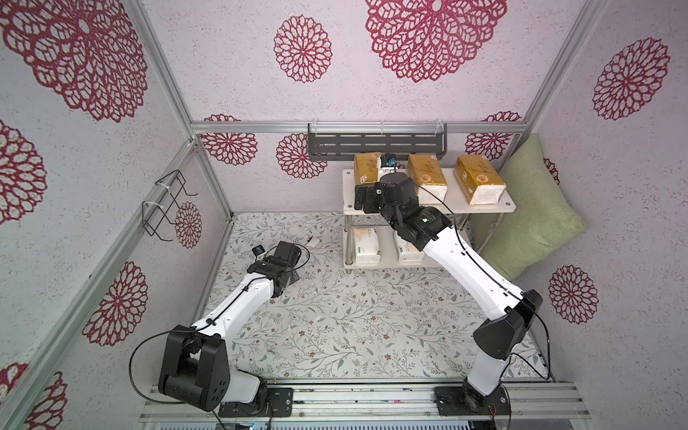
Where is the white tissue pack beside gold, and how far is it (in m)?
(366, 243), 0.974 m
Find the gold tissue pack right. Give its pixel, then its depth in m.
(481, 183), 0.721 m
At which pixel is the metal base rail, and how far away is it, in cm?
(396, 404), 76.5 cm
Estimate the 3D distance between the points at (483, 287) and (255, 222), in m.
0.995
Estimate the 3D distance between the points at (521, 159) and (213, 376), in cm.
103.5
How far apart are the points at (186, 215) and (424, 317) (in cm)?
91.9
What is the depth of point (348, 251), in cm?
92.7
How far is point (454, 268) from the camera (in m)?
0.511
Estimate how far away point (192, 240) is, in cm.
100.2
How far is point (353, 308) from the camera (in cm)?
94.3
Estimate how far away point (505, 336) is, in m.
0.459
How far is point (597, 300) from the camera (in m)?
0.719
